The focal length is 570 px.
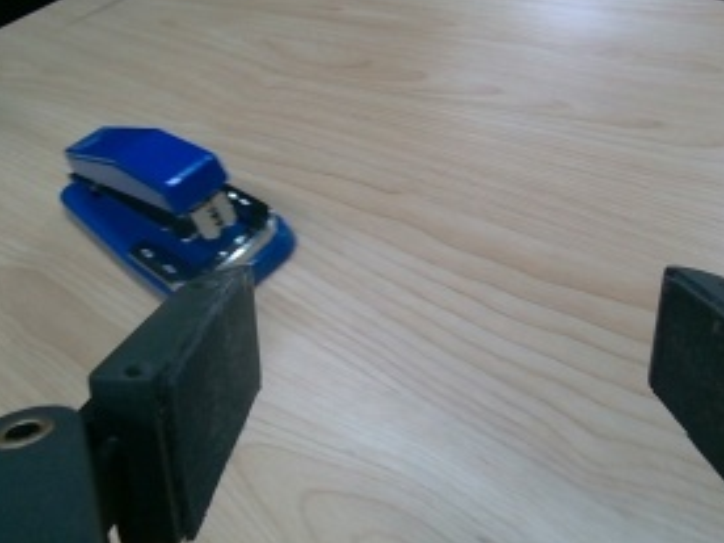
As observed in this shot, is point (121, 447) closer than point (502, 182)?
Yes

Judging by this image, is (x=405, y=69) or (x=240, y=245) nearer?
(x=240, y=245)

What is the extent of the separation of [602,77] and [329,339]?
206 mm

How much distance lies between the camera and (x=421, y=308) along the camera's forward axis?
21.3 cm

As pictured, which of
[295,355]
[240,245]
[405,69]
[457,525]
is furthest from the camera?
[405,69]

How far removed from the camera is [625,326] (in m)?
0.189

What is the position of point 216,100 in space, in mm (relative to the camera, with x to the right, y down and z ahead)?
(-89, -105, 361)

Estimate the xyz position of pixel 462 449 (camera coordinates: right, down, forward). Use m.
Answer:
(0.031, 0.054, 0.172)

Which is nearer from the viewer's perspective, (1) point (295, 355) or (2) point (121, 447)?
(2) point (121, 447)

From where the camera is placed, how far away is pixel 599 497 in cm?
15.3

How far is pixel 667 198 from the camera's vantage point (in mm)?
225

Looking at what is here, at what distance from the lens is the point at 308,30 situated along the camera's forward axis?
405 mm

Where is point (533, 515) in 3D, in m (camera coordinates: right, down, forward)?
(0.048, 0.068, 0.154)

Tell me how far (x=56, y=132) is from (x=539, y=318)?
32.5 centimetres

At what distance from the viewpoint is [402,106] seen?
1.030ft

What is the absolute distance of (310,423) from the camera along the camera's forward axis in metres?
0.191

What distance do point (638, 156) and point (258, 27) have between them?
0.298 m

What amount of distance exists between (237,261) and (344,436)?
0.089 meters

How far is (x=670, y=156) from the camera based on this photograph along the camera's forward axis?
0.241 meters

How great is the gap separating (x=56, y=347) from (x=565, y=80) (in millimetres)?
275

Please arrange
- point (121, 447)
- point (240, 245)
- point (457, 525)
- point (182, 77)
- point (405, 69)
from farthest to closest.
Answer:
point (182, 77)
point (405, 69)
point (240, 245)
point (457, 525)
point (121, 447)

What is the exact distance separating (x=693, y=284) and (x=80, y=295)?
0.816 feet

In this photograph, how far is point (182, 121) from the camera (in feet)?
1.149
